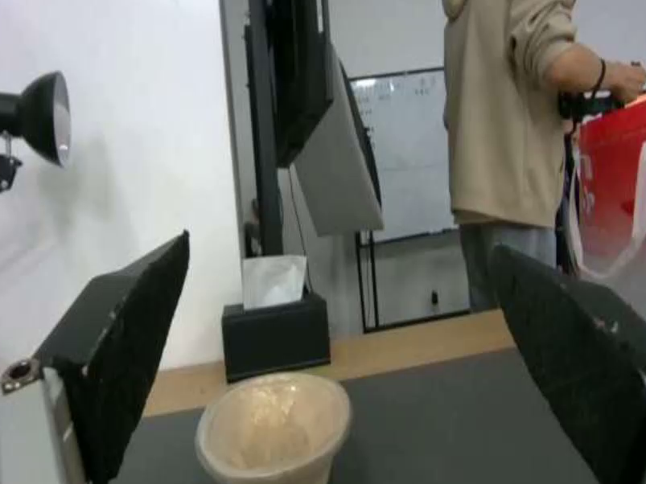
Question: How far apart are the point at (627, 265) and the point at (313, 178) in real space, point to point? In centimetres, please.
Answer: 169 cm

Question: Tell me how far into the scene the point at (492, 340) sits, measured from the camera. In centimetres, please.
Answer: 76 cm

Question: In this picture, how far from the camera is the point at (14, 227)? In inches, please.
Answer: 31 in

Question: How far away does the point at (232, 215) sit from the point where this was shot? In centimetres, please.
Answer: 87 cm

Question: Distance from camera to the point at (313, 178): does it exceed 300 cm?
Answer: No

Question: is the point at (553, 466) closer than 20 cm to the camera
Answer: No

